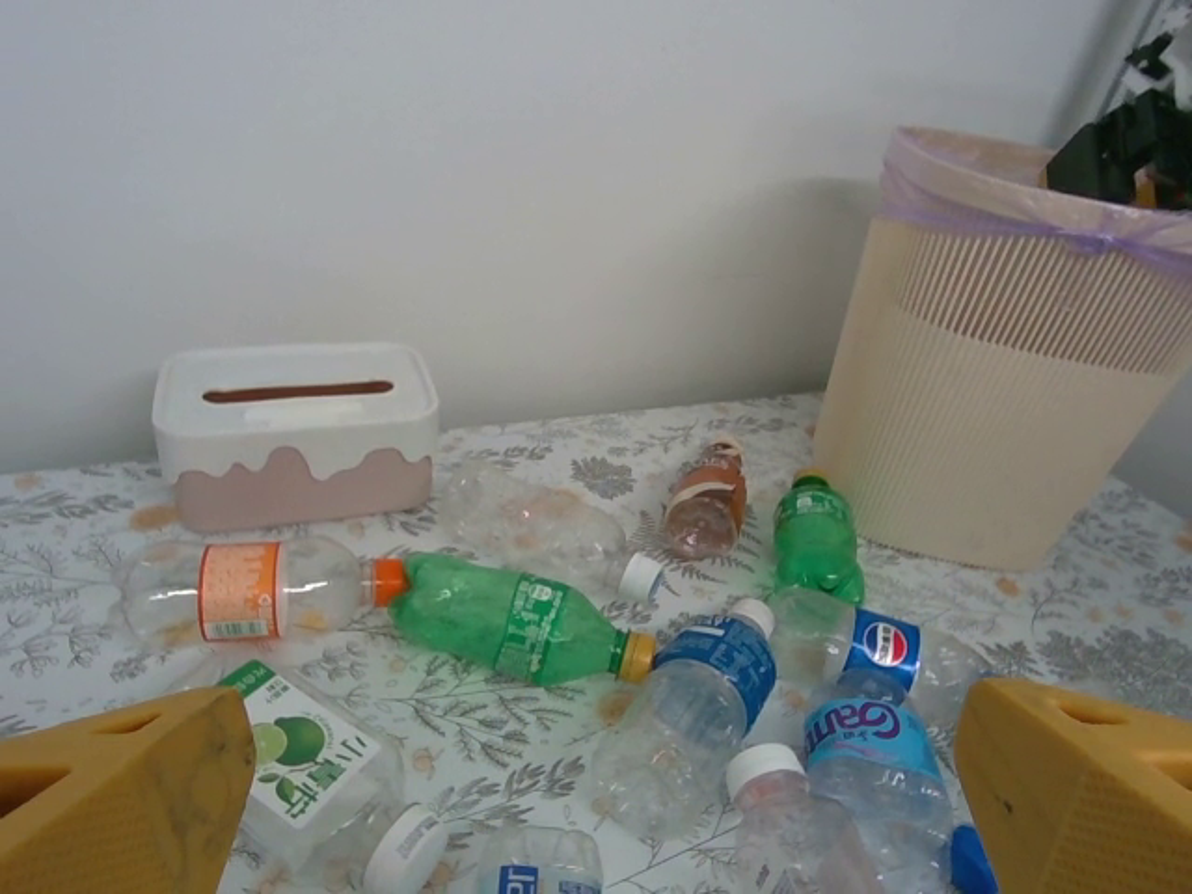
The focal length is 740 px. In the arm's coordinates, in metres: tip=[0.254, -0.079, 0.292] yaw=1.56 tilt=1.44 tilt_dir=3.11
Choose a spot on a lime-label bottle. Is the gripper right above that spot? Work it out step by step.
Lime-label bottle: at (308, 755)
Where the gripper would land: below the image
Gap right in the image ≈ -0.108 m
Gap up in the image ≈ 0.153 m
Image right, in the arm's axes = (cos(yaw), sin(yaw)) = (cos(1.56), sin(1.56)) = (0.011, 1.000)
Image up, in the arm's axes = (-sin(yaw), cos(yaw)) = (-1.000, 0.011)
Move = gap right × image right + gap up × image up = -0.108 × (0.011, 1.000) + 0.153 × (-1.000, 0.011) = (-0.154, -0.106) m
Target = tip + move = (0.254, -0.079) + (-0.154, -0.106) = (0.100, -0.185) m
Distance to move = √((-0.154)² + (-0.106)²) = 0.187 m
Lined up (within 0.02 m)? 0.187 ≥ 0.02, so no
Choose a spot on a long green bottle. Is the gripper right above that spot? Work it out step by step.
Long green bottle: at (507, 621)
Where the gripper would land: below the image
Gap right in the image ≈ -0.022 m
Gap up in the image ≈ 0.244 m
Image right, in the arm's axes = (cos(yaw), sin(yaw)) = (cos(1.56), sin(1.56)) = (0.011, 1.000)
Image up, in the arm's axes = (-sin(yaw), cos(yaw)) = (-1.000, 0.011)
Move = gap right × image right + gap up × image up = -0.022 × (0.011, 1.000) + 0.244 × (-1.000, 0.011) = (-0.244, -0.019) m
Target = tip + move = (0.254, -0.079) + (-0.244, -0.019) = (0.010, -0.098) m
Distance to move = √((-0.244)² + (-0.019)²) = 0.245 m
Lined up (within 0.02 m)? 0.245 ≥ 0.02, so no
